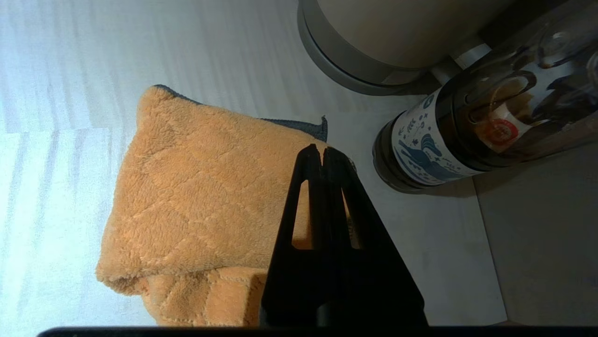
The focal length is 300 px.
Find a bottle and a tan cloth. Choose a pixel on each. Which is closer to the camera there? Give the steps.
Bottle: at (509, 113), depth ≈ 13.7 cm
Tan cloth: at (206, 169), depth ≈ 18.2 cm
Compare the depths: 13.7 < 18.2
Closer to the camera: bottle
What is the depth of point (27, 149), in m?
0.207
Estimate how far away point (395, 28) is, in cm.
20.0
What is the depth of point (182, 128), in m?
0.190
